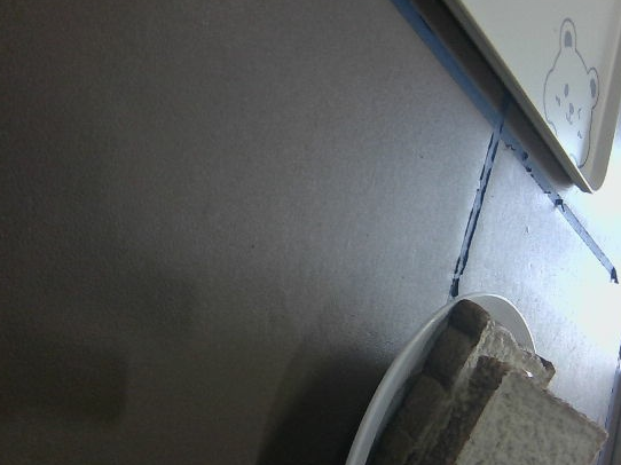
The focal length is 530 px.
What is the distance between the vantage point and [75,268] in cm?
15.9

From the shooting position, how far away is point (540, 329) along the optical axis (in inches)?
16.30

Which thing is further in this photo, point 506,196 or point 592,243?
point 592,243

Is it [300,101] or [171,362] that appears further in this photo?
[300,101]

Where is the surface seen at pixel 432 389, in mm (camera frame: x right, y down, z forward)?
(55, 71, 239)

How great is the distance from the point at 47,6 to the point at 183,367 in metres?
0.120

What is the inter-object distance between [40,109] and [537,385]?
0.224m

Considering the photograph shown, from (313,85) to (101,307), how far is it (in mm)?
120

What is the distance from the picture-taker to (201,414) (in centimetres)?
19.5

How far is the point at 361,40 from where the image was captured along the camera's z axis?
0.786 ft

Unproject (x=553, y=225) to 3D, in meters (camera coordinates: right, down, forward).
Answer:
(0.191, -0.006, 0.415)

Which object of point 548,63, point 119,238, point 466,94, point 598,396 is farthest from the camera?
point 598,396

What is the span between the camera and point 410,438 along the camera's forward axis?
0.235 m

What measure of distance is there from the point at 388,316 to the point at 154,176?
0.479ft

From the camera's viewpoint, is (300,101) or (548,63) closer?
(300,101)

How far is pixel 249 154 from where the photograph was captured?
20.1cm

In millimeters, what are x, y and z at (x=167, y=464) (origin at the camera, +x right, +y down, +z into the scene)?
(-50, 81, 187)

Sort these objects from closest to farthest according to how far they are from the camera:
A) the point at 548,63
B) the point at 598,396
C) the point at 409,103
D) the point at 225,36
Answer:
the point at 225,36
the point at 409,103
the point at 548,63
the point at 598,396

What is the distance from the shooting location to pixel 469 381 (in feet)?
0.765

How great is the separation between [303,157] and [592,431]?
0.657 feet

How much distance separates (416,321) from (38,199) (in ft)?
0.661

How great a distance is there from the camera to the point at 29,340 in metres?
0.152

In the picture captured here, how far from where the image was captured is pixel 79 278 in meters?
0.161
